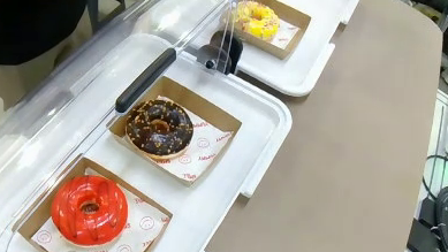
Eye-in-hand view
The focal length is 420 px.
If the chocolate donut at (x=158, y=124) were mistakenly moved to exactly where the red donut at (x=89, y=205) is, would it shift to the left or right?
left
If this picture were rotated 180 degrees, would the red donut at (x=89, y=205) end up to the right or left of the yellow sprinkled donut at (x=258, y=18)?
right
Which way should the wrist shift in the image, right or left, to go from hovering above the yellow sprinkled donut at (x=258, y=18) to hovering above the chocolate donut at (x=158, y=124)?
left
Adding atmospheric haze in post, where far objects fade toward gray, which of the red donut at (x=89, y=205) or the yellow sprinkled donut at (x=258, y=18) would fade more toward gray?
the yellow sprinkled donut
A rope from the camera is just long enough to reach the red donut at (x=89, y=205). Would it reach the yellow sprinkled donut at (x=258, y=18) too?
no
